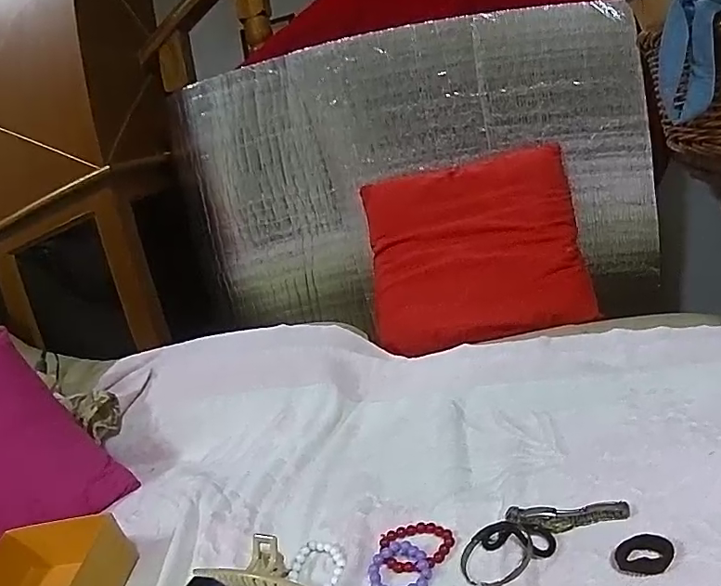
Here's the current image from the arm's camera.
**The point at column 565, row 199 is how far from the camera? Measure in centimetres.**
105.3 centimetres

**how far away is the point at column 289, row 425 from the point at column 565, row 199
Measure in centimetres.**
67.7 centimetres

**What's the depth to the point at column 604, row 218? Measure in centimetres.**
111.5 centimetres

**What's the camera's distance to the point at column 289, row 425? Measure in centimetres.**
75.2 centimetres

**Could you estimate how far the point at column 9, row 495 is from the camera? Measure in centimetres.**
61.1 centimetres

